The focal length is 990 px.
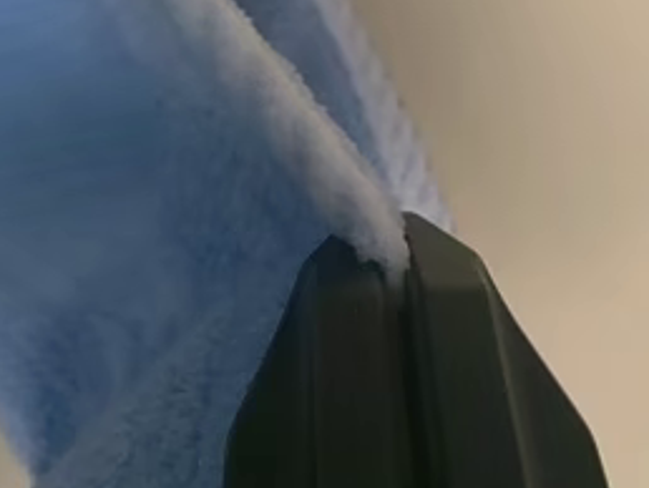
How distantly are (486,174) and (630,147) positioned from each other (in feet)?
0.103

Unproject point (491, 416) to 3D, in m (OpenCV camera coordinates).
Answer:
(0.015, 0.015, 0.089)

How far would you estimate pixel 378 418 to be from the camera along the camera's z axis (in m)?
0.090

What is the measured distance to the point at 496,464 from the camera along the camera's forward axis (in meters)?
0.084

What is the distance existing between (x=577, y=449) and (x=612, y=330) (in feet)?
0.444

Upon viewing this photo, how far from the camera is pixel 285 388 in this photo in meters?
0.097

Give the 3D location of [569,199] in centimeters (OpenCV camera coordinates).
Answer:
(5.2, -1.0, 21.3)

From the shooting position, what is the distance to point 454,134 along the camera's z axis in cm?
21.1

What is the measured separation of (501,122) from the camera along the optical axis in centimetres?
21.1

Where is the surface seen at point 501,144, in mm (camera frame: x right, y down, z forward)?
(38, -21, 212)

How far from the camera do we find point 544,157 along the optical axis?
21.2 cm

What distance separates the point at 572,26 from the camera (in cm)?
21.0

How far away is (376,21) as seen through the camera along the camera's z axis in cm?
20.8

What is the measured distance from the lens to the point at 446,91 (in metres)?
0.210
